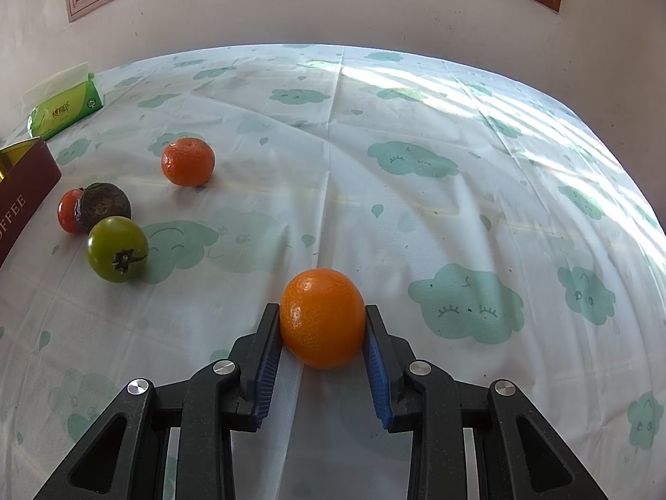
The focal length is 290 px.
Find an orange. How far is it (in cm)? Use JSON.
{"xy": [322, 310], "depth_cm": 10.1}
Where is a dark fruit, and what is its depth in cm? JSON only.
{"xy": [102, 200], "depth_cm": 14.8}
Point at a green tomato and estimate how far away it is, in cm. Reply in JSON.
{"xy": [118, 244], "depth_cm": 11.9}
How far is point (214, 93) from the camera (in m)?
0.30
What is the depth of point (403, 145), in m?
0.22
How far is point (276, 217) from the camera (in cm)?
16.9
